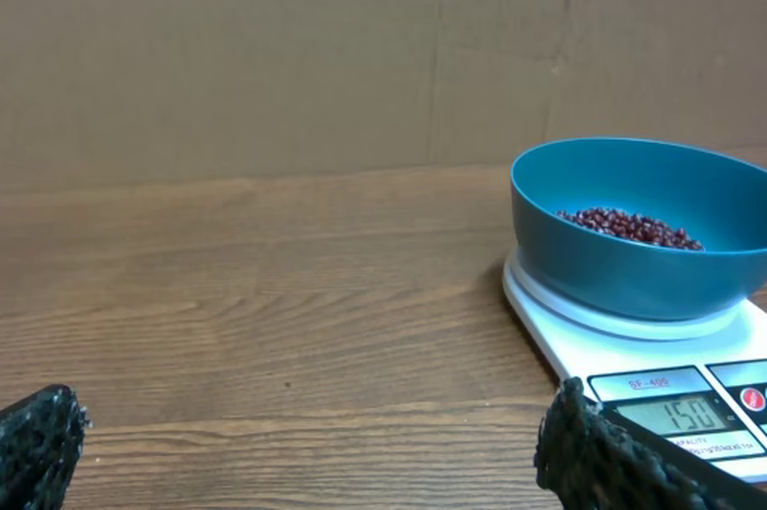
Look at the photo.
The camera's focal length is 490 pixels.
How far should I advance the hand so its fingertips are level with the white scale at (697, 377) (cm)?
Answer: 14.7 cm
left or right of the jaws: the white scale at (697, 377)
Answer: right
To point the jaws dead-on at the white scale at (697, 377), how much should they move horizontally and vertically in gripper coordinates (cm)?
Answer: right by 21.9 cm, down by 12.2 cm
